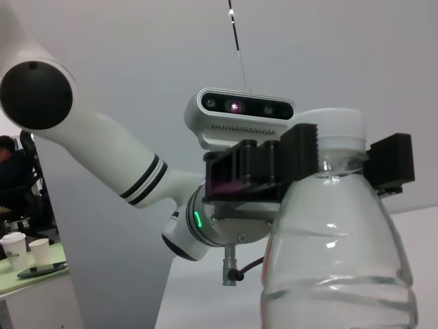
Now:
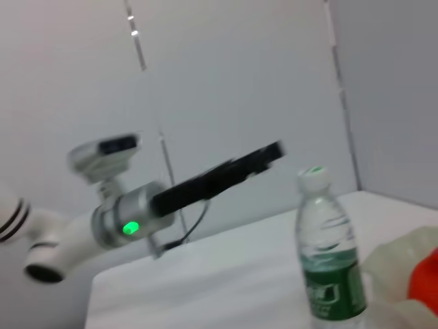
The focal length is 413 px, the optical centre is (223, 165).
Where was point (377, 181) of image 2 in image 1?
out of view
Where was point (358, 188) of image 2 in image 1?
out of view
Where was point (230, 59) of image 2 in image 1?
[337, 36]
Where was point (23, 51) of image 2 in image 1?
[119, 24]
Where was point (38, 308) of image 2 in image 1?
[117, 282]
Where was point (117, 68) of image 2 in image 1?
[211, 44]
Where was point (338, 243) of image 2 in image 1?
out of view
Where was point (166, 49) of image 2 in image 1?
[265, 24]
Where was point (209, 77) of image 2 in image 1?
[310, 57]
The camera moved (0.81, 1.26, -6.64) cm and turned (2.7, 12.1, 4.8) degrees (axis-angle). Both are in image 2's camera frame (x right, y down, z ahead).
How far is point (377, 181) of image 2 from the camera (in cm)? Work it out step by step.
Same point in image 1: out of view, so can't triangulate
Depth: about 88.7 cm
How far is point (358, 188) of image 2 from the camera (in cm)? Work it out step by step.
Same point in image 1: out of view, so can't triangulate
Depth: about 96.3 cm
